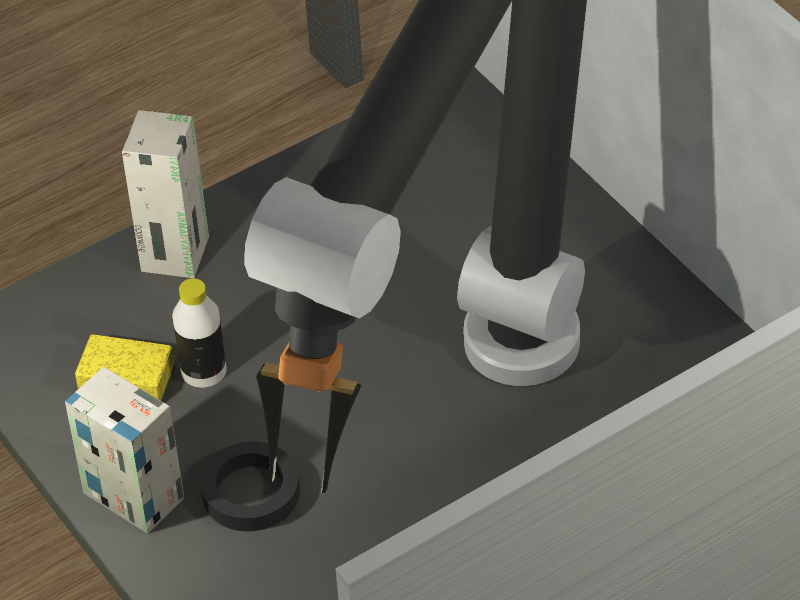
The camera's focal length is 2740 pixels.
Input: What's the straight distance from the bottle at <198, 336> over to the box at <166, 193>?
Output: The distance is about 0.6 ft.
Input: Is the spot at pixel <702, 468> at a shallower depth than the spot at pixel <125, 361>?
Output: yes
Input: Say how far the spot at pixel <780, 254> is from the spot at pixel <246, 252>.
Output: Close to 2.5 ft.
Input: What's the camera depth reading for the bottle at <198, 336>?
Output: About 10.3 ft.
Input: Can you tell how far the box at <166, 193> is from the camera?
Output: The camera is 10.6 ft from the box at <166, 193>.
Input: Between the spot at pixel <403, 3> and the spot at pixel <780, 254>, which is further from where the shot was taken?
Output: My answer is the spot at pixel <403, 3>.
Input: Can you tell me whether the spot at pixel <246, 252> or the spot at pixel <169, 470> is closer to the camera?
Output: That would be the spot at pixel <246, 252>.
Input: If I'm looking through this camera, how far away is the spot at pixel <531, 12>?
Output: It's 9.5 ft away.
